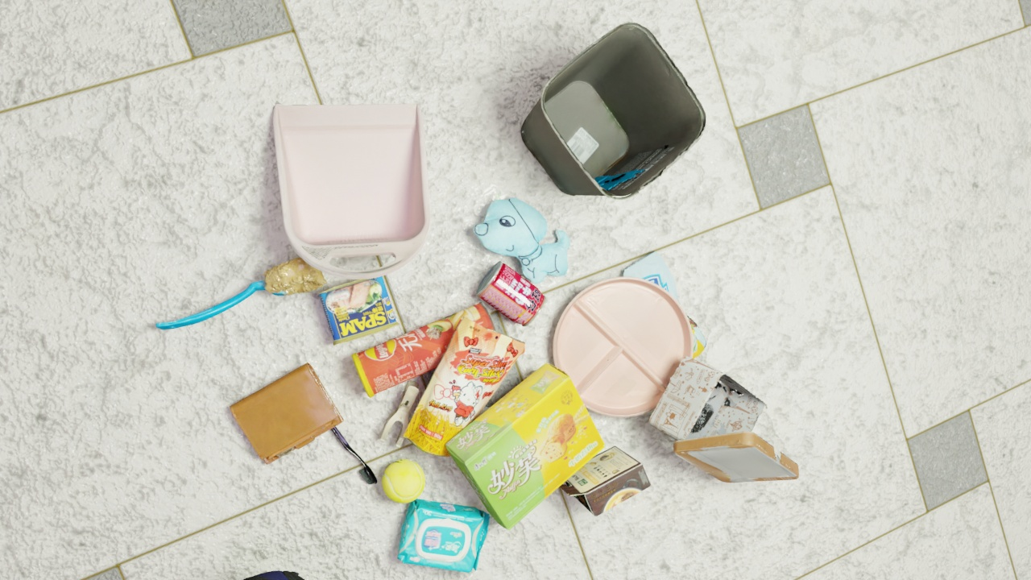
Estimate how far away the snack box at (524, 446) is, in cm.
113.5
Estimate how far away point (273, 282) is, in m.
1.04
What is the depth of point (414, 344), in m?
1.09
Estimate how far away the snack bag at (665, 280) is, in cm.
123.2
